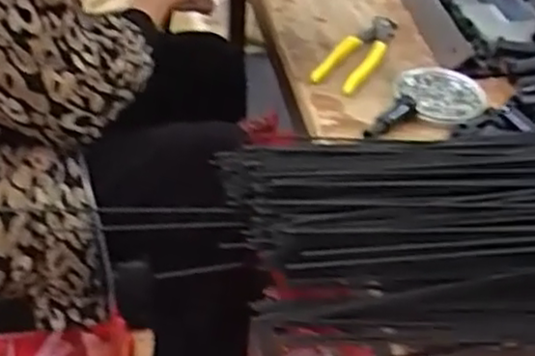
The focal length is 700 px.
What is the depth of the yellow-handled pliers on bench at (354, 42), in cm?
76.5
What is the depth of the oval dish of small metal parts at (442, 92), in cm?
71.3
